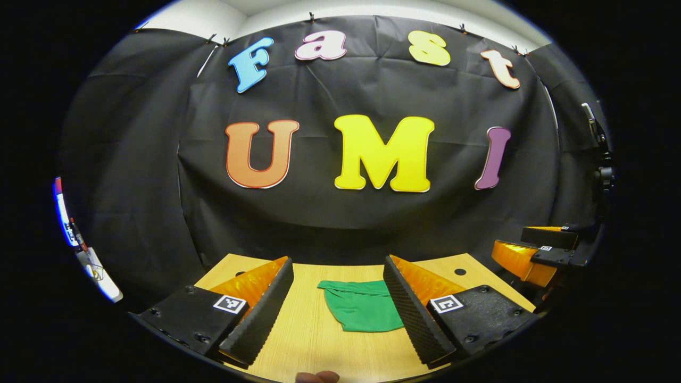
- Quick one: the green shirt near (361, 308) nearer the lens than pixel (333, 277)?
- yes
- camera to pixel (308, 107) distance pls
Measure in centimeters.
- roughly 47.0 centimeters
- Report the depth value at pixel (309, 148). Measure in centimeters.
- roughly 49.2 centimeters
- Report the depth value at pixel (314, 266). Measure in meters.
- roughly 0.578 meters
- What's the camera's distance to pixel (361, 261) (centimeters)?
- roughly 57.2 centimeters
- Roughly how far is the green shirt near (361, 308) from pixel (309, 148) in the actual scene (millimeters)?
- roughly 545 millimeters
